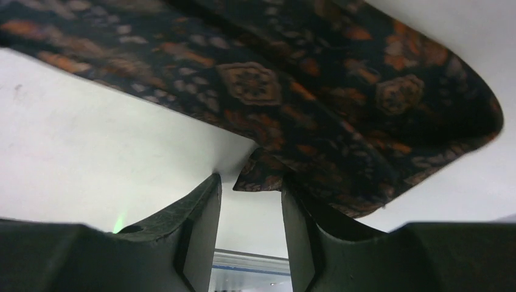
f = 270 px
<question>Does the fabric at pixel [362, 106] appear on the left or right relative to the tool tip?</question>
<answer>right</answer>
